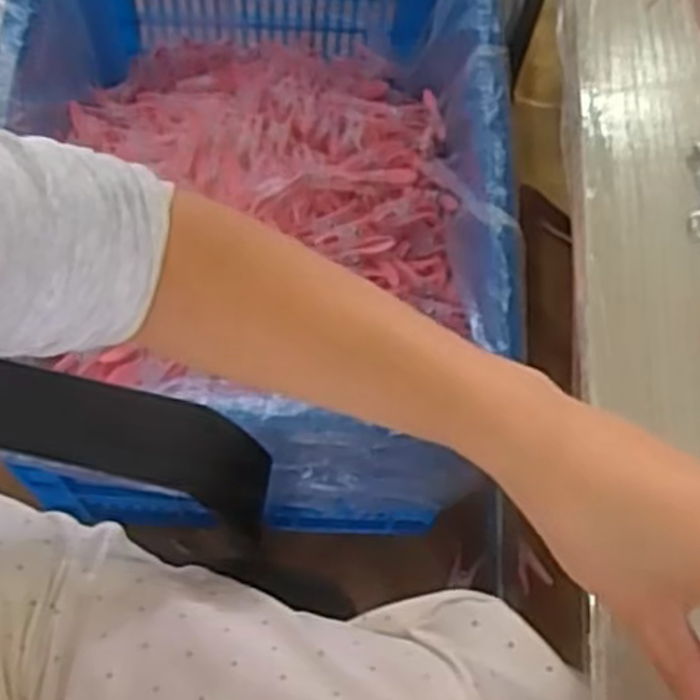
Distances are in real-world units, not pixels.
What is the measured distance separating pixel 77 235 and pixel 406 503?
0.55m

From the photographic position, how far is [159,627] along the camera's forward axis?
464mm

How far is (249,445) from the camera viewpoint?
523 millimetres

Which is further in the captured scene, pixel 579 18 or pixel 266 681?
pixel 579 18

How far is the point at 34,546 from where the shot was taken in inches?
20.18

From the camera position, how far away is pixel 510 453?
0.31 m

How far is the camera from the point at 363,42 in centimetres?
127.1

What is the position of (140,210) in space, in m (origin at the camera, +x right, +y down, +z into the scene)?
(-0.083, -0.055, 0.366)

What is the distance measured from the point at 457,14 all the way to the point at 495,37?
9.1cm

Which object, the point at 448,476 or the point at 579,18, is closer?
the point at 579,18

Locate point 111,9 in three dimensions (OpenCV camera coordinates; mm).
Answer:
(-318, -452, 1227)

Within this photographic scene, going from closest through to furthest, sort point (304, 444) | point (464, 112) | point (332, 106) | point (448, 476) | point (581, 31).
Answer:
point (581, 31), point (304, 444), point (448, 476), point (464, 112), point (332, 106)

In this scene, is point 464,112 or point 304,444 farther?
point 464,112

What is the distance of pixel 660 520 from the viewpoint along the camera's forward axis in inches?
11.60

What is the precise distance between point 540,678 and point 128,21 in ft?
3.56

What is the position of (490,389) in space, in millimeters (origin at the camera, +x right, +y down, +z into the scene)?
(46, 13, 319)

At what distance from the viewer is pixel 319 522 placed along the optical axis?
108.8 centimetres

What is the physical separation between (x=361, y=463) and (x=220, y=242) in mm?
456

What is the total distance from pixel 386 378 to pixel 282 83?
84.6 centimetres

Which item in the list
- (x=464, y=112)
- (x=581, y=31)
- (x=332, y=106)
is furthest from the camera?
(x=332, y=106)

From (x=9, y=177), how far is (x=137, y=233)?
0.193 feet

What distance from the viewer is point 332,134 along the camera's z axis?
1065 millimetres

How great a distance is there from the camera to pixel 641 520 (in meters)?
0.30
